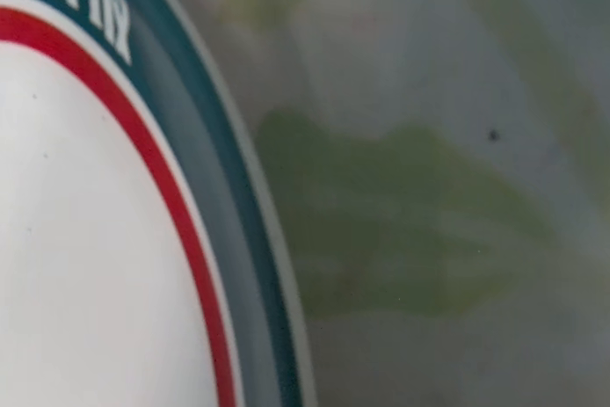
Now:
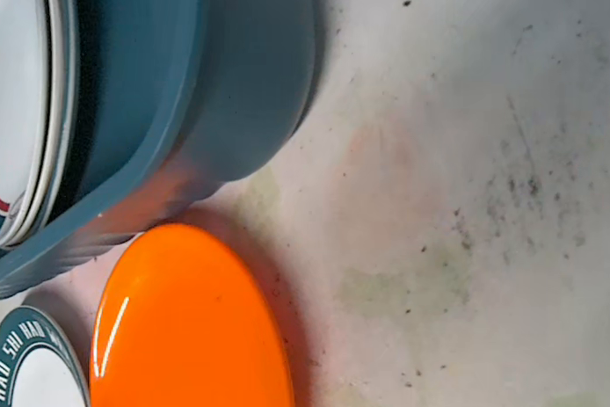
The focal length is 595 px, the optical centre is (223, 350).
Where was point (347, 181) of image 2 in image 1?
out of view
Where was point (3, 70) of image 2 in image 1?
out of view
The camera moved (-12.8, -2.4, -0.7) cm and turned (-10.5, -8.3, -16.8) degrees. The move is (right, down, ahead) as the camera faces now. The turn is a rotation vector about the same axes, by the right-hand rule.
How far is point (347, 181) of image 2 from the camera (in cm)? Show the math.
Match in image 1: out of view, so can't triangulate
Depth by eye ~ 21.2 cm
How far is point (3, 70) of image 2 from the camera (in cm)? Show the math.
Match in image 1: out of view, so can't triangulate
Depth by eye ~ 39.5 cm
